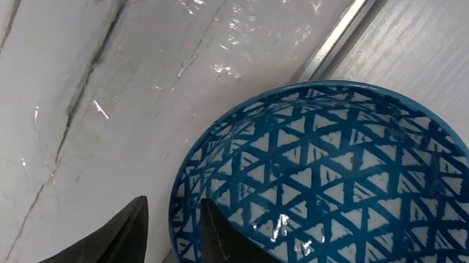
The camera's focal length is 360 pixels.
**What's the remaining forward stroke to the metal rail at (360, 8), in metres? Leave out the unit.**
0.075

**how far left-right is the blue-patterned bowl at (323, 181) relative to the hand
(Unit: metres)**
0.075 right

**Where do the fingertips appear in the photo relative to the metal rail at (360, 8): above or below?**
below

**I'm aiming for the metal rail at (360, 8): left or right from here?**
right

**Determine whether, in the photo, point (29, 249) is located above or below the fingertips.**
below

